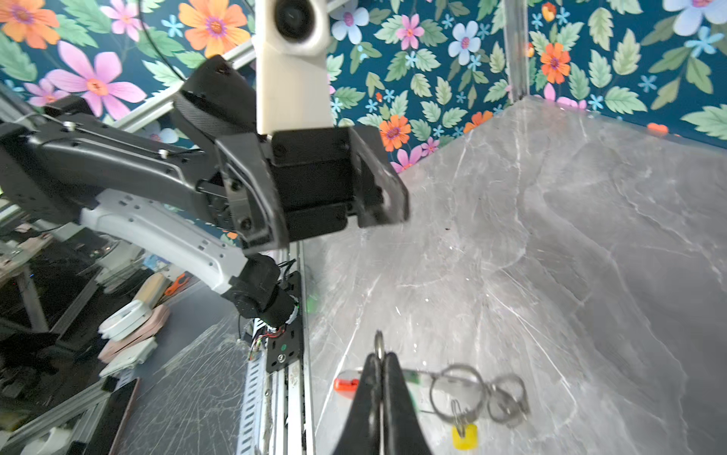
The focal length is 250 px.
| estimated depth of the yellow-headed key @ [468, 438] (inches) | 11.3 |
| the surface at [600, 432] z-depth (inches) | 9.8 |
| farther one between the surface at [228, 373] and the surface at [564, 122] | surface at [564, 122] |
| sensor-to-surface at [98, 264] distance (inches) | 39.5 |
